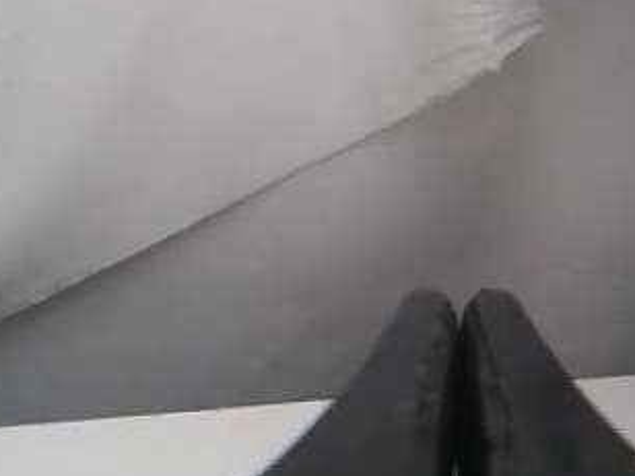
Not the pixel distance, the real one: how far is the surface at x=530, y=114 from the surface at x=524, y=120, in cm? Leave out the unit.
0.8
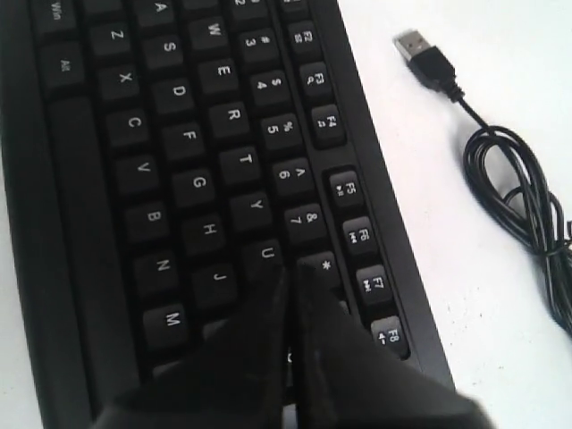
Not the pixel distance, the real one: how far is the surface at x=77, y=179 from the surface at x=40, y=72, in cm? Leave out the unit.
4.8
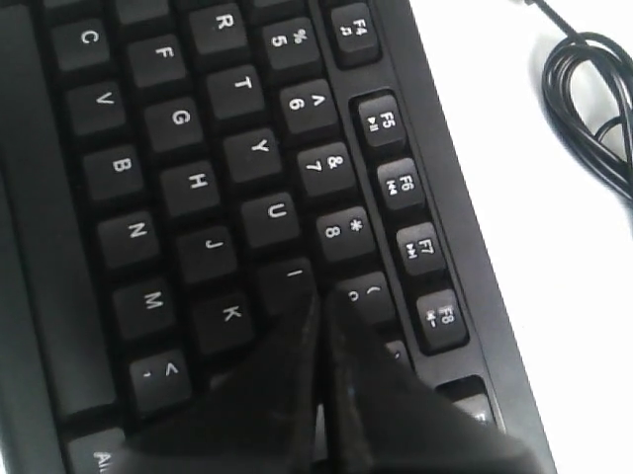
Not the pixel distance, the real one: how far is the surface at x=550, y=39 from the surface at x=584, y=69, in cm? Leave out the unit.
1.6
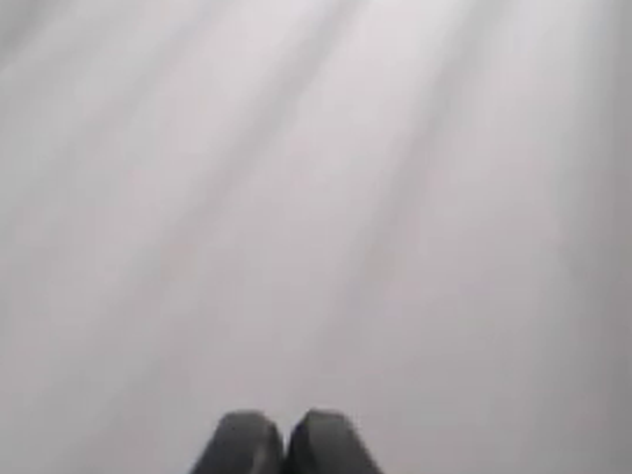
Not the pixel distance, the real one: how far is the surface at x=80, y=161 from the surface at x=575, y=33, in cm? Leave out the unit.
39.9
